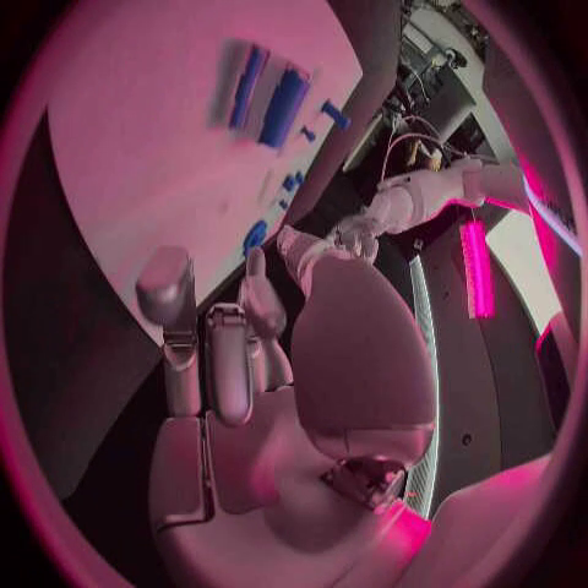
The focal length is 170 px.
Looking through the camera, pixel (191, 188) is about 4.7 inches away.
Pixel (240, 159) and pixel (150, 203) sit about 3.9 inches from each other.
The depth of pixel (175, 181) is 4.0 inches.
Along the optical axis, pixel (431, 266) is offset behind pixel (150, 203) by 85.9 inches.
